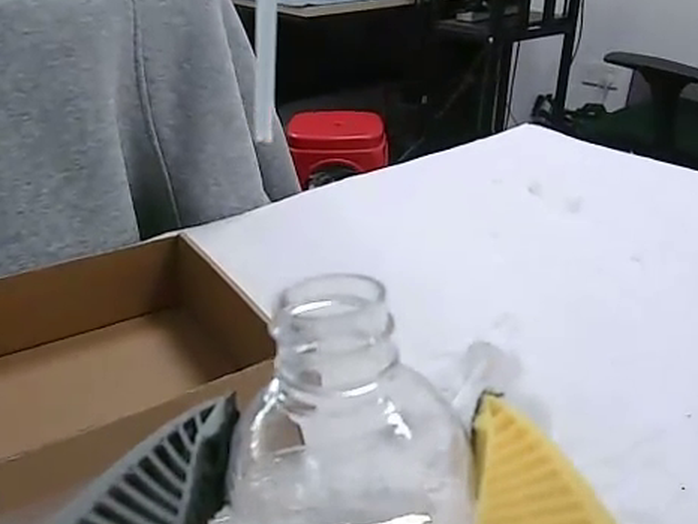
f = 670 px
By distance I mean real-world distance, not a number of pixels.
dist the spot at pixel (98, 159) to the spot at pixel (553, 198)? 0.417 m.
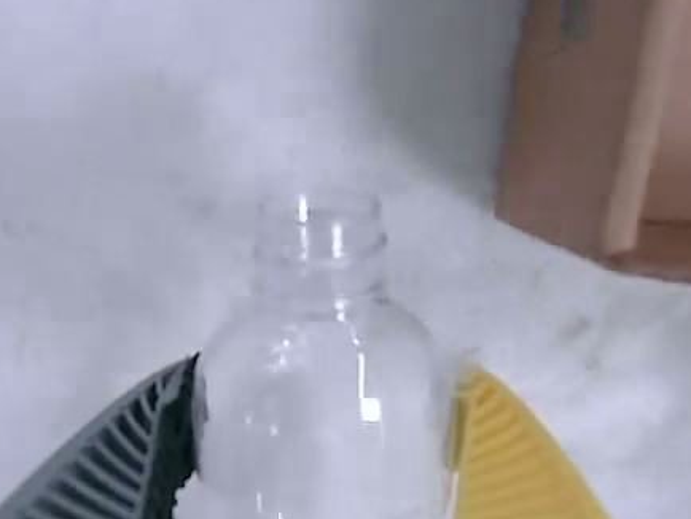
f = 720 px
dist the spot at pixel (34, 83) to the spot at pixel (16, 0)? 0.016 m.
